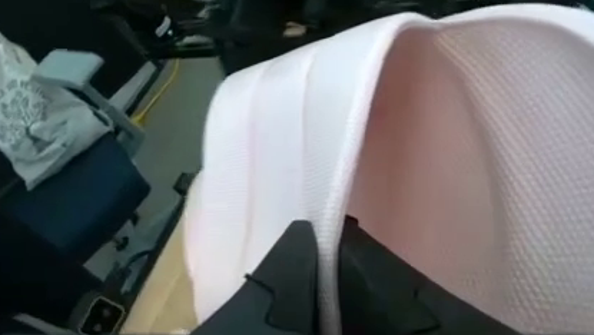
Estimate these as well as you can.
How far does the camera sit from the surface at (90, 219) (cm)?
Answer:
About 114.9 centimeters
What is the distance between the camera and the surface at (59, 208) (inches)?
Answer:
About 47.8 inches
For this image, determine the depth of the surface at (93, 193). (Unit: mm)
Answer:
About 1186 millimeters
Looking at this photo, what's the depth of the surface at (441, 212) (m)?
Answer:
About 0.151 meters
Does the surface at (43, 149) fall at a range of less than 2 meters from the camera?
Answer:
Yes
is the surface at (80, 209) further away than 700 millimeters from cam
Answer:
Yes
